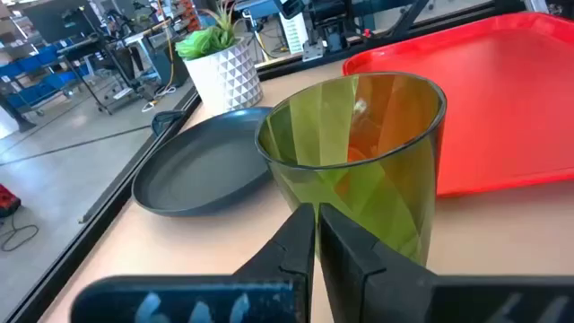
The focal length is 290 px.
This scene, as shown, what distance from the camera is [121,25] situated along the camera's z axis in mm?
4317

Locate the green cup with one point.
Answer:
[360, 153]

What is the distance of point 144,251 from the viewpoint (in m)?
0.320

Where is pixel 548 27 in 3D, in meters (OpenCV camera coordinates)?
(0.454, -0.243, 0.507)

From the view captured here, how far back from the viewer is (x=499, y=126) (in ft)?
1.124

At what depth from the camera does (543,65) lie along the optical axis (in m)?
0.411

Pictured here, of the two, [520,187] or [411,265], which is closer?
[411,265]

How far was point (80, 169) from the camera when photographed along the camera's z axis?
114.86 inches

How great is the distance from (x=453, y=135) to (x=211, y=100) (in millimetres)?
446

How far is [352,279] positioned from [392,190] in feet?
0.206

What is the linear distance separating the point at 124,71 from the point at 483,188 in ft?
17.002

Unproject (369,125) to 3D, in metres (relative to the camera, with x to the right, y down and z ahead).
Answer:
(0.048, -0.024, 0.174)

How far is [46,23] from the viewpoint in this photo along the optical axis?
369.1cm

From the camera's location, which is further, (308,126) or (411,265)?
(308,126)

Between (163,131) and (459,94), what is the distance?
51.7cm

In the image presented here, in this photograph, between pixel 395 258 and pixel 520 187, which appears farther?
pixel 520 187

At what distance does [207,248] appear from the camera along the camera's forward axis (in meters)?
0.290

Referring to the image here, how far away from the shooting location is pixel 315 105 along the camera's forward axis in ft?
0.564
